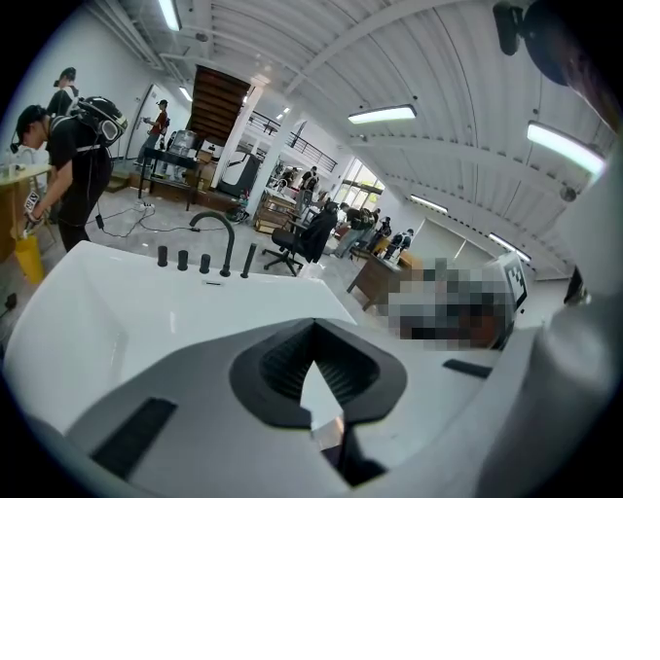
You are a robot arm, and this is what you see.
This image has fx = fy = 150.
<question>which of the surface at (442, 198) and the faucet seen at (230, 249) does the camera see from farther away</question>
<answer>the surface at (442, 198)</answer>
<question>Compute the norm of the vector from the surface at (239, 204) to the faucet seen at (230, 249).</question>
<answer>7.9 ft</answer>
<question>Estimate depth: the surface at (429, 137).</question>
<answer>5.0 ft</answer>
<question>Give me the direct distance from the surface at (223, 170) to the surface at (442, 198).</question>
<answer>16.3 ft</answer>
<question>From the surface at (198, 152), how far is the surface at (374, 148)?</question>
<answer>12.0 ft</answer>
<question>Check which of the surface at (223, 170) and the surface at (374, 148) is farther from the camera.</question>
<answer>the surface at (374, 148)</answer>
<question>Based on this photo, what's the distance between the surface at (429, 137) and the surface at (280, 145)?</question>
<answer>8.2 ft</answer>
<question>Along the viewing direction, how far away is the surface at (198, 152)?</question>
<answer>6.9 ft</answer>
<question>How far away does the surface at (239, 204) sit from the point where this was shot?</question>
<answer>8.4 ft</answer>
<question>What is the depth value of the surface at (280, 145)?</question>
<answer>7.9 ft</answer>
